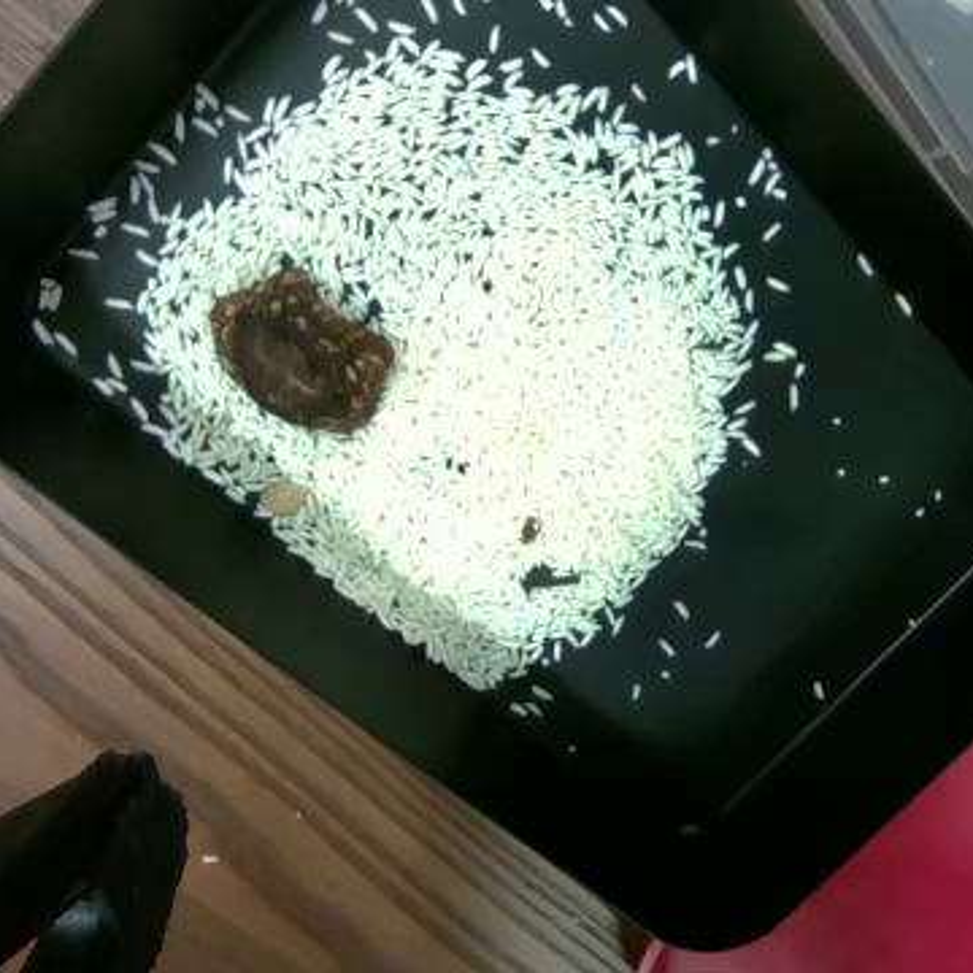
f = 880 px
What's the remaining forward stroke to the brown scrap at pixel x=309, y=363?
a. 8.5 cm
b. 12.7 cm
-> b
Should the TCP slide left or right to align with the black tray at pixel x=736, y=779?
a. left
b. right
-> b
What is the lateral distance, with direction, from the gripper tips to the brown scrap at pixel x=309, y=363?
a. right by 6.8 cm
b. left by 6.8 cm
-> b
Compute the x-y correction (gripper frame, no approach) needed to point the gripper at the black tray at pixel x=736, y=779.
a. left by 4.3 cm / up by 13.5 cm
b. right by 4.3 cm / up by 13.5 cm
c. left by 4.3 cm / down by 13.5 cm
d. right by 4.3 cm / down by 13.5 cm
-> d
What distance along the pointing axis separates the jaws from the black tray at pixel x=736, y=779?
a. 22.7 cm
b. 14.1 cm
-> b
